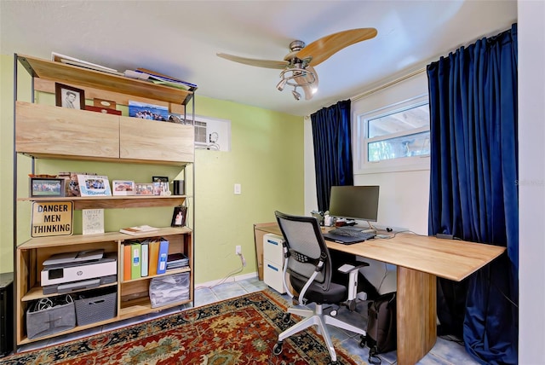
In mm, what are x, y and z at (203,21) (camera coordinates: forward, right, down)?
(1528, -447, -1034)

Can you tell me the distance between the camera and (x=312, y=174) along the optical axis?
3.40m

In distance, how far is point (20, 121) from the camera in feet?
5.36

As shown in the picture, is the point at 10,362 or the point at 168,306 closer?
the point at 10,362

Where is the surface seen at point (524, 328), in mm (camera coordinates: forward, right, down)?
(1273, 1350, 784)

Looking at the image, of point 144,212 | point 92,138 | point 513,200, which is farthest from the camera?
point 144,212

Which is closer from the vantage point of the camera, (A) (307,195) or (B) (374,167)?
(B) (374,167)

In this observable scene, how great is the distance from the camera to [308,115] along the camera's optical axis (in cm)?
340

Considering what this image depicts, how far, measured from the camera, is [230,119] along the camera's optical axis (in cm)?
291

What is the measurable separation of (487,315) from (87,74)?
3.39 m

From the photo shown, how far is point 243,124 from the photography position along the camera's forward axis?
118 inches

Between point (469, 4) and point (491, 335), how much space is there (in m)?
2.05

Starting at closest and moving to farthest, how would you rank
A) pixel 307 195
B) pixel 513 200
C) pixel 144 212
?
pixel 513 200 → pixel 144 212 → pixel 307 195

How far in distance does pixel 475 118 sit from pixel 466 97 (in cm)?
19

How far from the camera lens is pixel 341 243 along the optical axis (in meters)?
1.79

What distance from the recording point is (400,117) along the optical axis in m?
2.38

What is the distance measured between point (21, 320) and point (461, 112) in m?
3.54

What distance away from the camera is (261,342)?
1727mm

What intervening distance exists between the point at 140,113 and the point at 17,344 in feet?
6.19

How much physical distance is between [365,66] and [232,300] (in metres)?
2.53

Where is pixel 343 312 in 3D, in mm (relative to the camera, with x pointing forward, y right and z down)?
(2150, 644, 1177)

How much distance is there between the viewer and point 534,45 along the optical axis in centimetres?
122
